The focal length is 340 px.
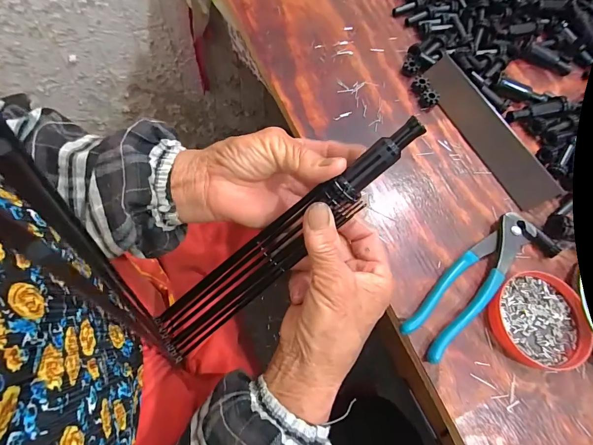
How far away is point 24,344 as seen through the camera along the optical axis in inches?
6.23

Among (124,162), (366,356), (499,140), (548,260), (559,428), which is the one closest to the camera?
(124,162)

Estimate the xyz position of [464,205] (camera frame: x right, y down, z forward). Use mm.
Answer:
(169, -17, 347)

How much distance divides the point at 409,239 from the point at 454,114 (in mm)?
166

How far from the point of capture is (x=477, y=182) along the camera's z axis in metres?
0.36

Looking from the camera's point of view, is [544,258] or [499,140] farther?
[499,140]

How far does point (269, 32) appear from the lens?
0.42 meters

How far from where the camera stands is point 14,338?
157 millimetres

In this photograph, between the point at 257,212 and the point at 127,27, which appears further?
the point at 127,27

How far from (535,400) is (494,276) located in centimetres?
10.1

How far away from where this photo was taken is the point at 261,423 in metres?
0.21

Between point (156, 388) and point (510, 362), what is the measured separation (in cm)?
30.6

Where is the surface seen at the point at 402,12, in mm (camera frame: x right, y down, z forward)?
(138, -275, 451)

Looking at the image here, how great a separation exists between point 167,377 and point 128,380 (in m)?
0.08

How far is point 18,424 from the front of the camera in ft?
0.50

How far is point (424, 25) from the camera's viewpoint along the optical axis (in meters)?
0.43

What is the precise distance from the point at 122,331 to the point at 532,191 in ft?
1.31

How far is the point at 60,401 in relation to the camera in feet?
0.57

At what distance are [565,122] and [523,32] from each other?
14.5 centimetres

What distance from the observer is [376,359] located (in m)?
1.04

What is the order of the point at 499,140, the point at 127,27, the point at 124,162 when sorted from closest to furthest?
1. the point at 124,162
2. the point at 499,140
3. the point at 127,27

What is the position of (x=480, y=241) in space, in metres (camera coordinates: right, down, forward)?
(0.173, 0.018, 0.323)

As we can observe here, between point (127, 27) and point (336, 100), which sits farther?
point (127, 27)
